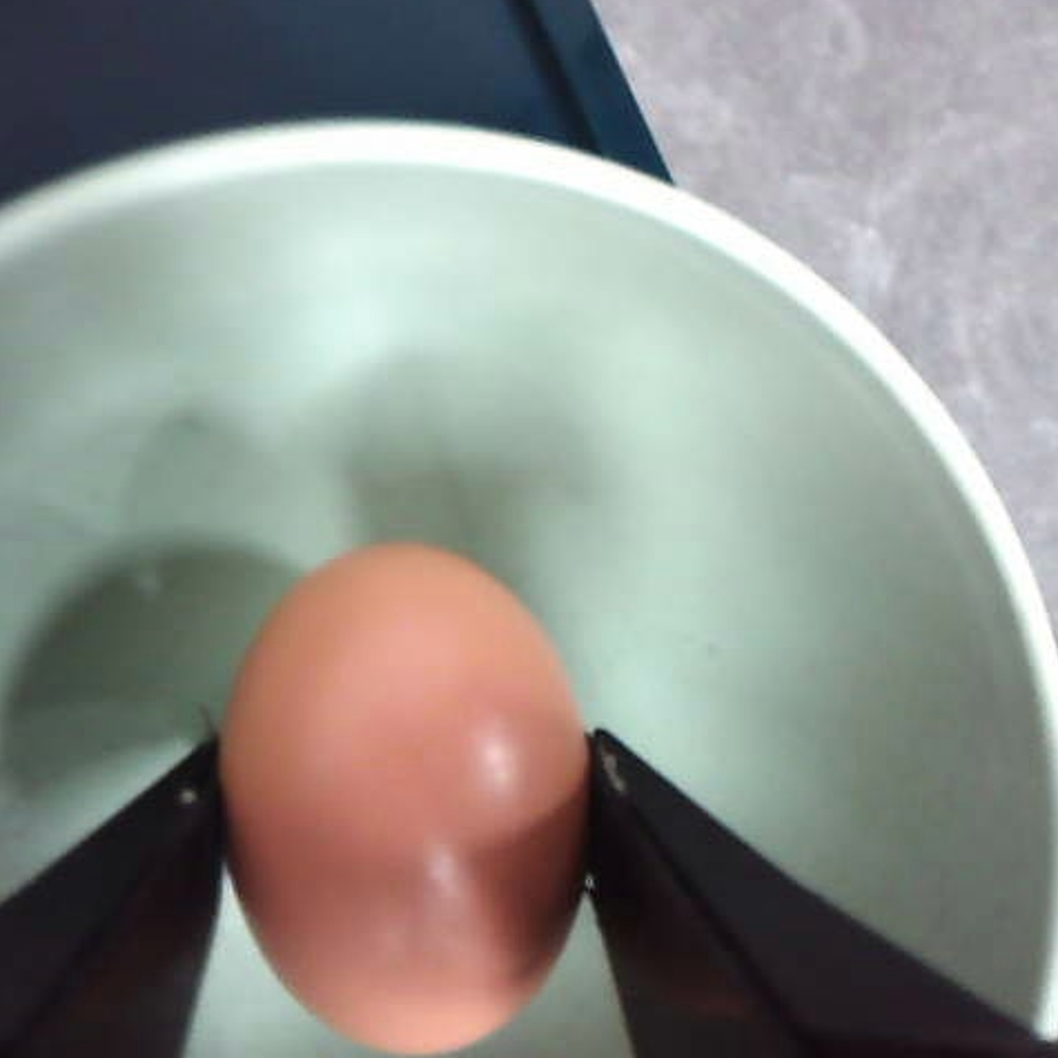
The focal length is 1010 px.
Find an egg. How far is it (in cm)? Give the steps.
Location: (404, 736)
Edge pixels: (226, 798), (586, 798)
Apparent size = 586 - 226 = 360 px
Physical size ≈ 3.9 cm
Distance from the camera = focal length · physical size / apparent size = 1010 · 3.9 / 360 = 10.9 cm
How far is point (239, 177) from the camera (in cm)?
8.9
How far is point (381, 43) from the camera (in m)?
0.155
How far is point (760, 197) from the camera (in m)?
0.176
